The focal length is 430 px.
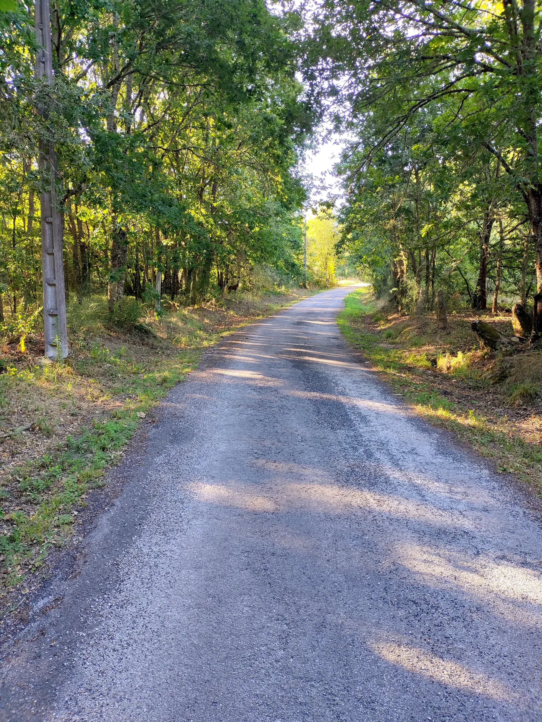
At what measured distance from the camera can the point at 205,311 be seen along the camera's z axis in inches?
752

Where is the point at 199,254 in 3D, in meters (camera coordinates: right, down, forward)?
(-2.53, -3.76, 15.05)

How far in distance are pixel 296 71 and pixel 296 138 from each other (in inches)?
44.7

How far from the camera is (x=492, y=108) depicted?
7848mm

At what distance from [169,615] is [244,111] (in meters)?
11.9

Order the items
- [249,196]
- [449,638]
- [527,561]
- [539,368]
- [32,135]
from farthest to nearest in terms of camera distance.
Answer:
[249,196], [539,368], [32,135], [527,561], [449,638]

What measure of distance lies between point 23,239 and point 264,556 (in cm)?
1192

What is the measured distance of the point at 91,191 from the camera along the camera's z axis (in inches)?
299

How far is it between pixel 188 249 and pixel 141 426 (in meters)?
9.09

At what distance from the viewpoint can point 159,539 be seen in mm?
3572

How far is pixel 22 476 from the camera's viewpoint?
450 cm

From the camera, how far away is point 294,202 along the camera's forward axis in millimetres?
12273

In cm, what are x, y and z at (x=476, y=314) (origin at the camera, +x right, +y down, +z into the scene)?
(714, -161, 1485)

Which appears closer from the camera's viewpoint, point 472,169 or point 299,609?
point 299,609

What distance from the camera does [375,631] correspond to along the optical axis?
2666mm

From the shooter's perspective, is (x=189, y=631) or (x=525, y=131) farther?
(x=525, y=131)

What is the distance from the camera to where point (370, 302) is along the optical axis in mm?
29859

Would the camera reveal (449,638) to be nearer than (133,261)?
Yes

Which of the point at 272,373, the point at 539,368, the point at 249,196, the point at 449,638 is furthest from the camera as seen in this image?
the point at 249,196

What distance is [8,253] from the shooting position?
10297 millimetres

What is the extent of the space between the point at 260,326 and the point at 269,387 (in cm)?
967

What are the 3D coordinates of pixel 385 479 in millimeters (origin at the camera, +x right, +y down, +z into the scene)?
(1256, 1296, 4680)

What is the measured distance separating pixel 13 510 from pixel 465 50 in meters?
8.28
